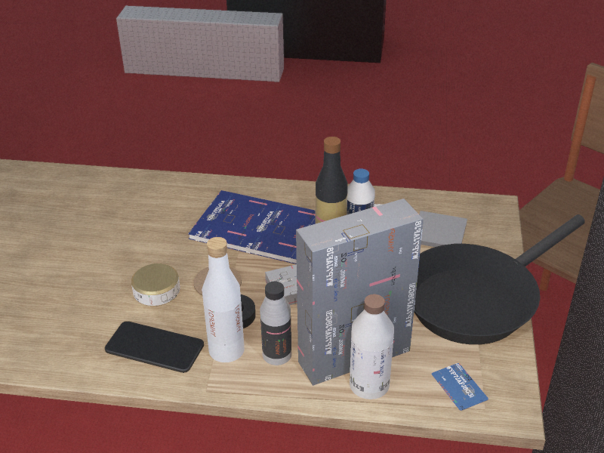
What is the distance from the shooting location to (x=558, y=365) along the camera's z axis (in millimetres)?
2006

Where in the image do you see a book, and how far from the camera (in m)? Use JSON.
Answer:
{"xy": [254, 225], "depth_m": 1.649}

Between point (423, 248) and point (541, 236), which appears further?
point (541, 236)

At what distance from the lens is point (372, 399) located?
131.4 cm

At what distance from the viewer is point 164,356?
1382 mm

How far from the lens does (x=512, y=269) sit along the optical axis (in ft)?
4.96

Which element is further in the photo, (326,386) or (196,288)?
(196,288)

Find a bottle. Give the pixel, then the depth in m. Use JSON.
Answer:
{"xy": [371, 350], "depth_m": 1.247}

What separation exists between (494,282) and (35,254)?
2.867 ft

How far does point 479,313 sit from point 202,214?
583 mm

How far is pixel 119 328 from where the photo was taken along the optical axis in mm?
1436

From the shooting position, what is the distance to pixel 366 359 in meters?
1.26

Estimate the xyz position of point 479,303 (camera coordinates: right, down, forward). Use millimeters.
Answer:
(315, 136, 1480)

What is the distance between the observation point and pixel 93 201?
1.74 meters

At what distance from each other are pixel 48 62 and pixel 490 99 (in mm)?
2231

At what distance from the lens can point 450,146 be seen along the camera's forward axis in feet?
11.83

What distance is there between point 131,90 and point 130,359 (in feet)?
9.30

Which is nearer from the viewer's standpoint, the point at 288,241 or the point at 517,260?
the point at 517,260

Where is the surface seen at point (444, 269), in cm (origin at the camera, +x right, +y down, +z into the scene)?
(26.5, 8.1, 154.8)
